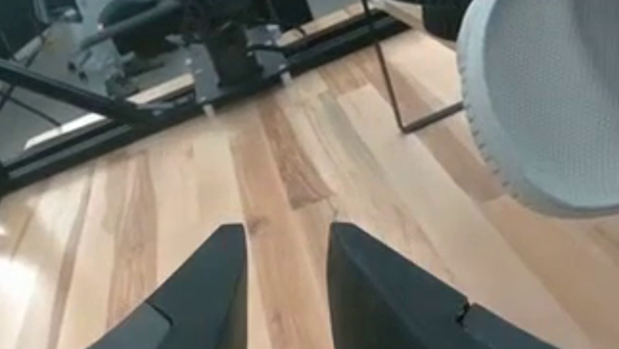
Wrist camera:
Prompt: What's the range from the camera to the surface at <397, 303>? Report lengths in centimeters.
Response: Depth: 7.7 centimeters.

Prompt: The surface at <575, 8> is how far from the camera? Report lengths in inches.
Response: The depth is 8.5 inches.

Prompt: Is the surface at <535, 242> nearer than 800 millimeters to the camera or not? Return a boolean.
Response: true

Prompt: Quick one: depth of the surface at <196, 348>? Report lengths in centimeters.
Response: 6.3 centimeters.

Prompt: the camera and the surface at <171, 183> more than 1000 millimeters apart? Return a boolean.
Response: false

